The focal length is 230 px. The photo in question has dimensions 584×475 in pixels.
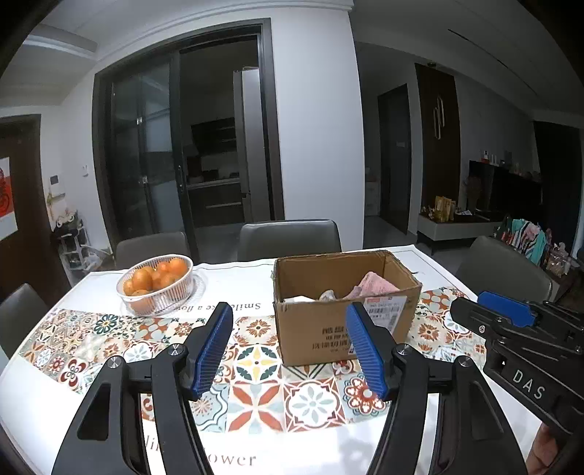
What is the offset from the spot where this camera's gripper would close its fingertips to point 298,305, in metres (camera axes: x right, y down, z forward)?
(0.013, 0.045, 0.178)

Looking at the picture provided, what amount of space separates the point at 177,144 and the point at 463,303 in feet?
5.87

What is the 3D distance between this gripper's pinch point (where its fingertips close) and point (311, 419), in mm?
265

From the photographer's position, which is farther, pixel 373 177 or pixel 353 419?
pixel 373 177

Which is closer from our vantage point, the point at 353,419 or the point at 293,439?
the point at 293,439

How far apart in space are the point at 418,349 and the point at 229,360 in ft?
1.23

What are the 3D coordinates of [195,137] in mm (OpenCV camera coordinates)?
(-1549, -1831, 3152)

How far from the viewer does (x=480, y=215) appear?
2156 mm

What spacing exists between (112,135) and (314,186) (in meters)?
1.78

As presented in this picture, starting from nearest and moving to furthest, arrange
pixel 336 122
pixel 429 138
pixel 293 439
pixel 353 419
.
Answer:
pixel 293 439 → pixel 353 419 → pixel 336 122 → pixel 429 138

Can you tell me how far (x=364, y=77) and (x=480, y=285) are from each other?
12.087 ft

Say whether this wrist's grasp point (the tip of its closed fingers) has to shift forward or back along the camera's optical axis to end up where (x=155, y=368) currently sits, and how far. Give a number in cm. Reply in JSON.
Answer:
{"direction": "back", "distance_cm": 6.6}

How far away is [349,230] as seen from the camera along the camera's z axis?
5.409 ft

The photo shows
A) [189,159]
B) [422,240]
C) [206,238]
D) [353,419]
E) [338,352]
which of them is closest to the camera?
[353,419]

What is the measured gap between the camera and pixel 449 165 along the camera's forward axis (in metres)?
2.17

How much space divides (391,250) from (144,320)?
0.84 metres

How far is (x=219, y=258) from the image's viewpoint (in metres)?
2.47

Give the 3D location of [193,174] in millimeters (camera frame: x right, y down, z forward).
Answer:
(-1648, -1269, 3475)

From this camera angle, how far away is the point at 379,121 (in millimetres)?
3119

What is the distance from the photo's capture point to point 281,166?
144.4 centimetres

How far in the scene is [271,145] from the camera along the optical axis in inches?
54.64

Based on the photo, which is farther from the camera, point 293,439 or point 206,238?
point 206,238

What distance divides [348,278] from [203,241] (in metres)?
2.88

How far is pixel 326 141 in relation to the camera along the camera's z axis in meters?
1.39

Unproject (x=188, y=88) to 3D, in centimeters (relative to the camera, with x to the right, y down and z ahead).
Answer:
(-163.3, -258.0, 267.2)

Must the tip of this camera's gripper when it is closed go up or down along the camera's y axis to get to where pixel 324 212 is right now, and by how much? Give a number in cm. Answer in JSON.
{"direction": "up", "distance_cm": 29.1}

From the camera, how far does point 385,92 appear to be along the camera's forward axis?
2.60 meters
